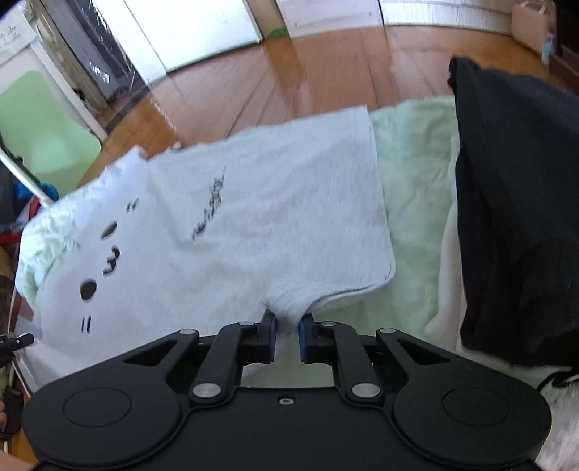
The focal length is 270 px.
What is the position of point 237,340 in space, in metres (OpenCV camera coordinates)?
(-0.015, 0.029, 0.083)

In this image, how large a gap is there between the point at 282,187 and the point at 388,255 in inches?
6.73

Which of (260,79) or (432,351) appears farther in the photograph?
(260,79)

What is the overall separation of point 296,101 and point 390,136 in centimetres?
28.7

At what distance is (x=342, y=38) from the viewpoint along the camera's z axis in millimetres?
772

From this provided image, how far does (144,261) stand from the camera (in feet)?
1.162

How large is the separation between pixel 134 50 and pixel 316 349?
2076 millimetres

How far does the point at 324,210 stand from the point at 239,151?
20.3 cm

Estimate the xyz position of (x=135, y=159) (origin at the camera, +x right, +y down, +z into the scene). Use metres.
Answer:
(-0.331, -0.203, 0.512)

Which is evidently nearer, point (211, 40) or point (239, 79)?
point (239, 79)

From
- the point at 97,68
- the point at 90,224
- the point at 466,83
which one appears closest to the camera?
the point at 466,83

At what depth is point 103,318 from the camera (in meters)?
0.326

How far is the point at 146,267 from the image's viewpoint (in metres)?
0.348

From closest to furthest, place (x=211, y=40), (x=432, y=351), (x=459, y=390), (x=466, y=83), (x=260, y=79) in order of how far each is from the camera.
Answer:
(x=459, y=390) < (x=432, y=351) < (x=466, y=83) < (x=260, y=79) < (x=211, y=40)

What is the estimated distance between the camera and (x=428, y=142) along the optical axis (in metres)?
0.314

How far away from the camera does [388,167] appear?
1.049 ft

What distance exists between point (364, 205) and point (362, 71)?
486 mm

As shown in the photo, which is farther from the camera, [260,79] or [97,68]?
[97,68]

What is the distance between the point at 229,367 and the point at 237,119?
61.8 cm

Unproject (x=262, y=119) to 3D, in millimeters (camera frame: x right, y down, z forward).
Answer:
(-42, -283, 533)

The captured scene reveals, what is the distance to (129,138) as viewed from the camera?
32.57 inches

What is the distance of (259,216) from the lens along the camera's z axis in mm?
345

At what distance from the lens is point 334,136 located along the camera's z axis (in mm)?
369
